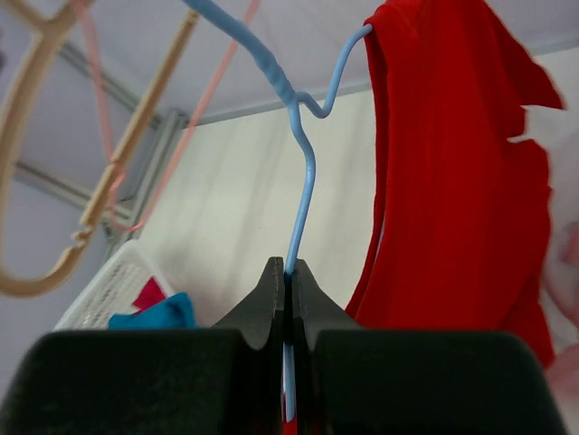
- Is the point at <97, 60> nearer to the point the photo was taken from than the point at <237, 267>?
A: No
B: Yes
- A
- how far apart the point at <361, 176> and the point at <176, 310>
A: 34.3 centimeters
B: 63.3 centimeters
C: 116.6 centimeters
- A
- what's the real distance the point at <237, 251> to the point at <237, 267>
A: 3.2 centimeters
B: 6.4 centimeters
- A
- How far away does the point at <176, 310> sit from the point where this was shot?
A: 22.2 centimeters
B: 45.9 centimeters
- B
- does the point at <237, 251> sit further than 100 centimeters away from the lens
A: Yes
B: No
- B
- Which one is more in the foreground, the point at <118, 236> or the point at <361, 176>?
A: the point at <361, 176>
B: the point at <118, 236>
- A
- What is the Euclidean distance between the point at <264, 101> and the point at <118, 236>?
A: 43.7 centimeters
B: 4.9 centimeters
C: 21.1 centimeters
D: 10.2 centimeters
- A
- At what distance from the camera does the point at <264, 101> appear?
A: 159.3 centimeters
B: 78.2 centimeters
- B
